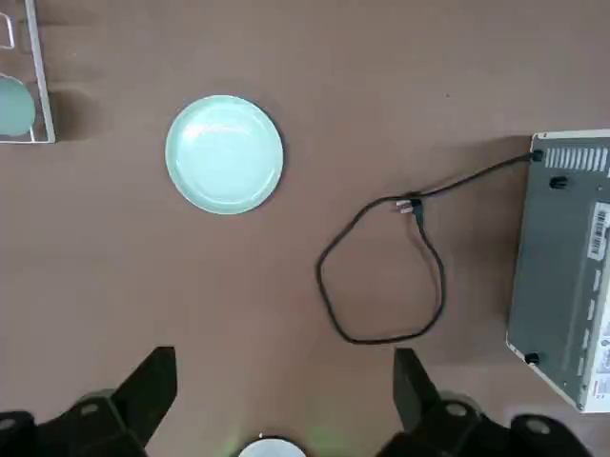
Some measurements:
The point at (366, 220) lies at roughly 57.7 centimeters from the camera.
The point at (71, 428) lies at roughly 8.9 centimeters from the camera.
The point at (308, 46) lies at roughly 51.9 centimeters from the camera.
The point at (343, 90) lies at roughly 53.4 centimeters from the camera.
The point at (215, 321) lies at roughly 61.4 centimeters from the camera.
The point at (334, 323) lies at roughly 61.5 centimeters from the camera.
